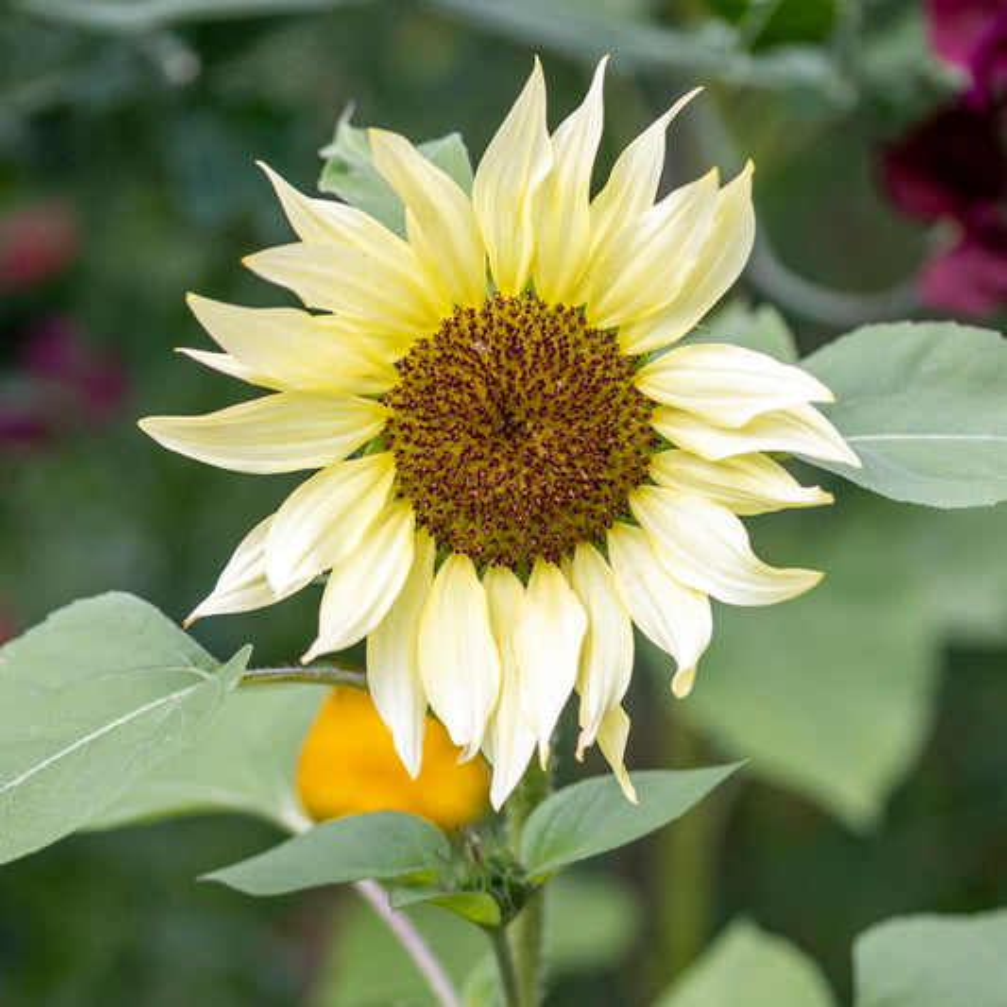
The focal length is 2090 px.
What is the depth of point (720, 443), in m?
0.366
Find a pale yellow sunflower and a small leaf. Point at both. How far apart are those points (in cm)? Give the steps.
Pale yellow sunflower: at (511, 431), depth: about 39.8 cm
Small leaf: at (342, 854), depth: about 37.5 cm
Gap across the image: about 8.2 cm
Depth gap = 39.8 - 37.5 = 2.3 cm
Distance = sqrt(gap across the image^2 + depth gap^2) = sqrt(8.2^2 + 2.3^2) = 8.5 cm
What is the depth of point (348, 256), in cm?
36.2
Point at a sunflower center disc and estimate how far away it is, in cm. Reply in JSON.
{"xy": [518, 431], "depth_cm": 39.9}
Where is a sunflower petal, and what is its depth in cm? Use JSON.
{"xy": [403, 658], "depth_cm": 36.9}
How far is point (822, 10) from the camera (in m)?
0.522
